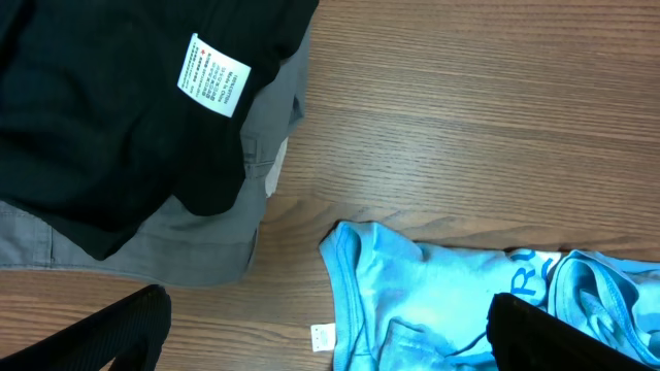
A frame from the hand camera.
How much left-right adjustment before the fingers are lined up with the black cloth at (113, 144)?
Left by 109 mm
Along the tool's pointing axis, how far past the tip is the small white tag at (213, 75)?
86 mm
I want to know how far the black cloth at (113, 144) is from the camera.
168 mm
The black cloth at (113, 144): does the gripper go up or down in its camera picture to point straight at it?
Up
